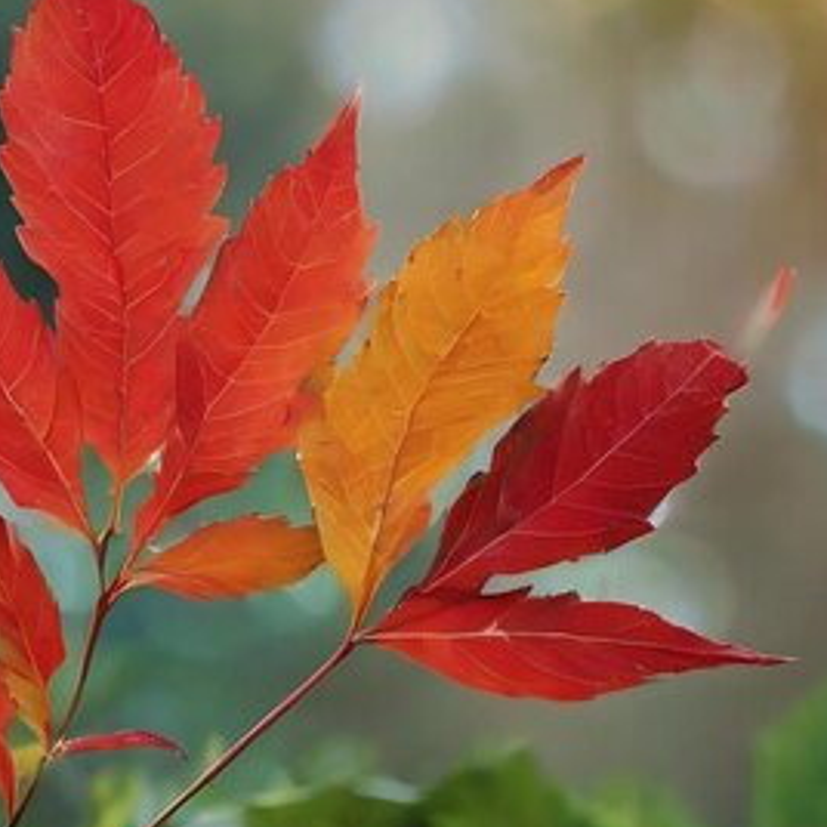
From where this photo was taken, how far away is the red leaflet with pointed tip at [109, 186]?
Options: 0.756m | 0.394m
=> 0.394m
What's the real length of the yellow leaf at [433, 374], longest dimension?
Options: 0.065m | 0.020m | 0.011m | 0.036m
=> 0.065m
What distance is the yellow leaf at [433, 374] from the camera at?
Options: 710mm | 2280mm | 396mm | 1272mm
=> 396mm
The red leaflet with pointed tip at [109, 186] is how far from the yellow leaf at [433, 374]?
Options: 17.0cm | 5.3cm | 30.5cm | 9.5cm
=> 5.3cm
